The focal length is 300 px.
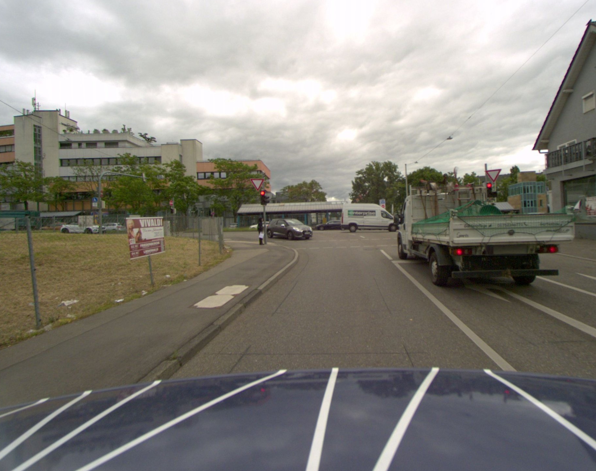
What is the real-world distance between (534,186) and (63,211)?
8877cm

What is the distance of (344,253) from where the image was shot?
1325cm

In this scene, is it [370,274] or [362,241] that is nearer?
[370,274]

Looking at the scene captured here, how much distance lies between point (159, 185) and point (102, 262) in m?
51.6

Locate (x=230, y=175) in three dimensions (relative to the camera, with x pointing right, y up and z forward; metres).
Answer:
(-12.66, 11.89, 59.82)

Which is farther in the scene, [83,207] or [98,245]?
[83,207]

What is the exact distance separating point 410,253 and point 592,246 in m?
9.23

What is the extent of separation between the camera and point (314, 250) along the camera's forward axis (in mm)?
15166

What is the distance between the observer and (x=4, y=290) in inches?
270

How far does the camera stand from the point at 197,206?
61419 mm

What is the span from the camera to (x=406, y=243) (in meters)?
8.65

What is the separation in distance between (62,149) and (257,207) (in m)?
50.1

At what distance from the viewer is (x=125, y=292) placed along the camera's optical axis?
7081 millimetres

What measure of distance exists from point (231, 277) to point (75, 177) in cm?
6937

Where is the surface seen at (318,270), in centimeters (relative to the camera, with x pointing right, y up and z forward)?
(76, -111, 968)

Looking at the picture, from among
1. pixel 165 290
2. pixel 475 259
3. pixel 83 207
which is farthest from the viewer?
pixel 83 207

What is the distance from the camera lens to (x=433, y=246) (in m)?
5.90

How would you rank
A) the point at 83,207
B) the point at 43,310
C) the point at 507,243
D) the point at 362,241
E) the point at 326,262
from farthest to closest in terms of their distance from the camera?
the point at 83,207
the point at 362,241
the point at 326,262
the point at 43,310
the point at 507,243

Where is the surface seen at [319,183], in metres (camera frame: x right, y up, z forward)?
(4.92, 10.73, 60.25)

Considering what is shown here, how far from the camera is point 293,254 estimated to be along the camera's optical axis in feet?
43.6

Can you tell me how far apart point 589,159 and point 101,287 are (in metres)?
20.7

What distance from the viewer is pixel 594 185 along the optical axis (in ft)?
37.1

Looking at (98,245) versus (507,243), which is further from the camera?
(98,245)
